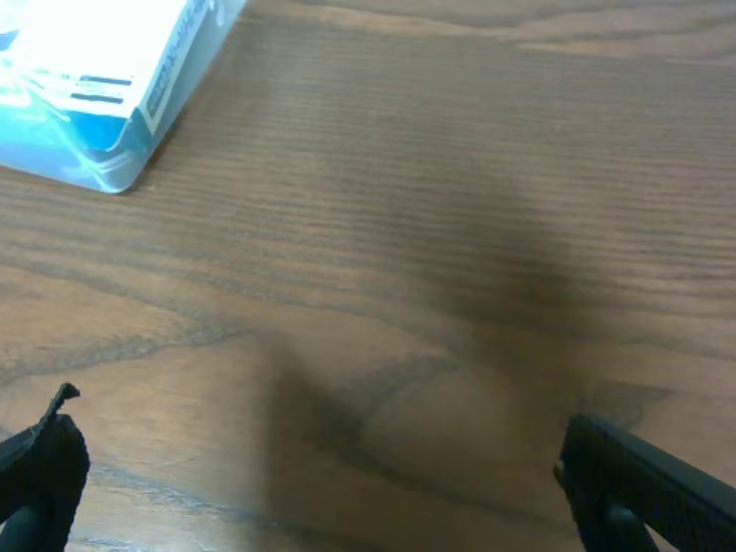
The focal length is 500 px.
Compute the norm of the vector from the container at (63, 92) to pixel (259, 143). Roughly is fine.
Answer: 86 mm.
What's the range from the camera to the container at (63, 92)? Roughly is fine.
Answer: 199 mm.
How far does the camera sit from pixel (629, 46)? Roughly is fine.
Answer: 277 mm.
